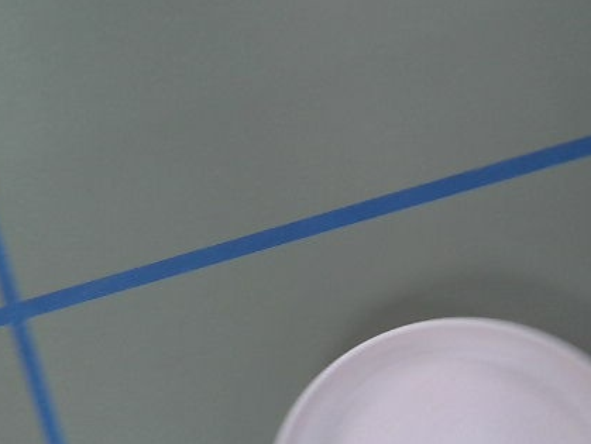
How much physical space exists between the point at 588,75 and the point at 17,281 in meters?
0.332

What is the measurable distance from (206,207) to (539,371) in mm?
197

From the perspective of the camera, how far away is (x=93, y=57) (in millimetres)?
381

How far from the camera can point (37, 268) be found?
37.9 centimetres

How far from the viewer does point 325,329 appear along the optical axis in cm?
35.2

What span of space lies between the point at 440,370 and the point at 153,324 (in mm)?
160

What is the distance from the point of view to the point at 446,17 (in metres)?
0.352

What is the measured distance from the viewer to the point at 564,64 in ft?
1.117

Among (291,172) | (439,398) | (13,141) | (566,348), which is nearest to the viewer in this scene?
(566,348)

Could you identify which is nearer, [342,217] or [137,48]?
[342,217]

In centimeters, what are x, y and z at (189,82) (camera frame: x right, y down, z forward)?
(-5.8, -7.6, 37.2)

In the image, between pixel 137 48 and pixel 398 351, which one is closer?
pixel 398 351

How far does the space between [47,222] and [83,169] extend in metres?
0.036

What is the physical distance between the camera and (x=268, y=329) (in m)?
0.357

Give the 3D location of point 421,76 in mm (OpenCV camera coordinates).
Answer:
(67, -77, 352)

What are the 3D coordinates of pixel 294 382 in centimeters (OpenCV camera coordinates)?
(-0.1, 8.8, 35.4)

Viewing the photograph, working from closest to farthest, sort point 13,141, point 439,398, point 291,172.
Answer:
point 439,398 < point 291,172 < point 13,141

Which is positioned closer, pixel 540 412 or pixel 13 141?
pixel 540 412

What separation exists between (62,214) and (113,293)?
53 millimetres

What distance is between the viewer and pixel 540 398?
324 millimetres

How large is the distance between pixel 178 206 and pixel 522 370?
20.4 centimetres

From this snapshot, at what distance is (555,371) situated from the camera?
0.317 meters

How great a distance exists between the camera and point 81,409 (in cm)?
37.1
